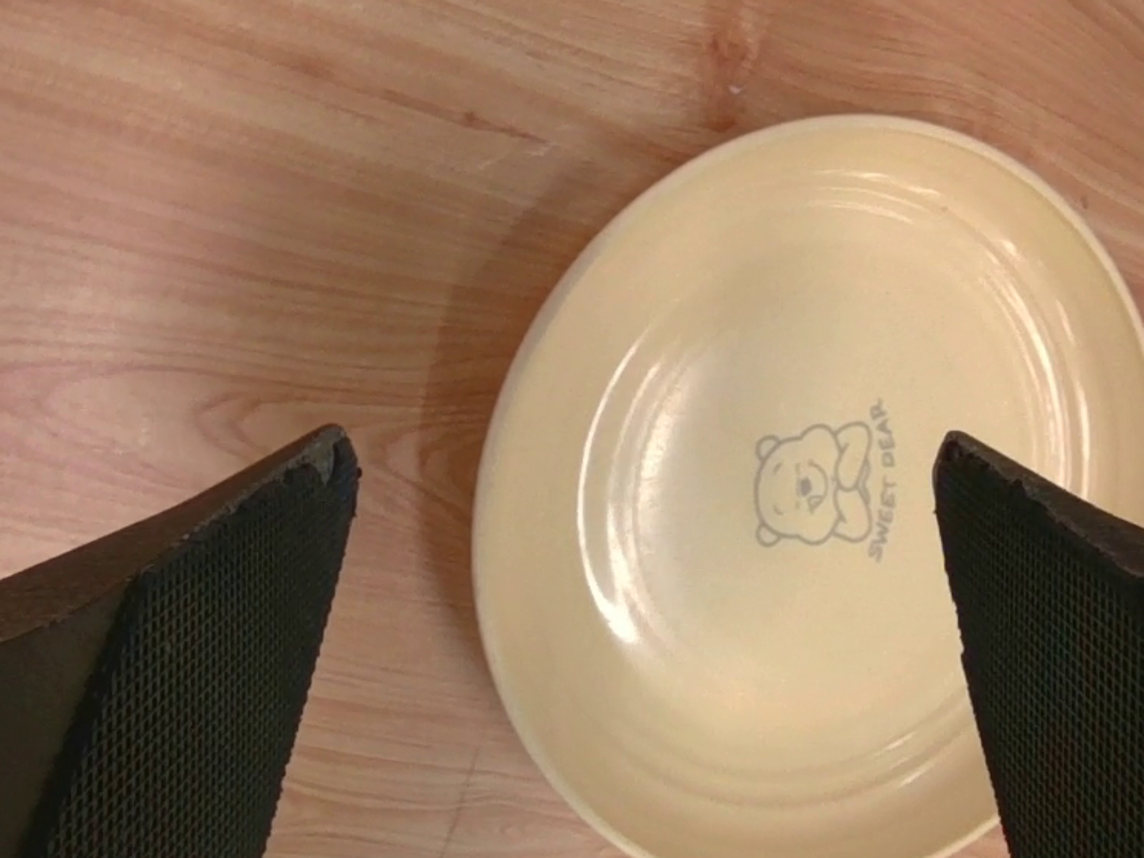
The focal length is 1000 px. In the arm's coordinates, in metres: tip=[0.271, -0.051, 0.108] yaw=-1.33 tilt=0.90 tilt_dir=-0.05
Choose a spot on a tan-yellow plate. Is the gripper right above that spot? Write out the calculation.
Tan-yellow plate: pixel (849, 294)
Where the gripper would land: (508, 391)
Gap right in the image: about 0.095 m
Gap up in the image: about 0.024 m
Image right, in the arm's axes = (cos(yaw), sin(yaw)) = (cos(-1.33), sin(-1.33)) = (0.238, -0.971)
Image up, in the arm's axes = (-sin(yaw), cos(yaw)) = (0.971, 0.238)
Move = gap right * image right + gap up * image up = 0.095 * (0.238, -0.971) + 0.024 * (0.971, 0.238) = (0.046, -0.087) m
Target = tip + move = (0.271, -0.051) + (0.046, -0.087) = (0.317, -0.138) m
Distance to move = sqrt(0.046^2 + (-0.087)^2) = 0.098 m
Lined up (within 0.02 m)? 0.098 >= 0.02, so no
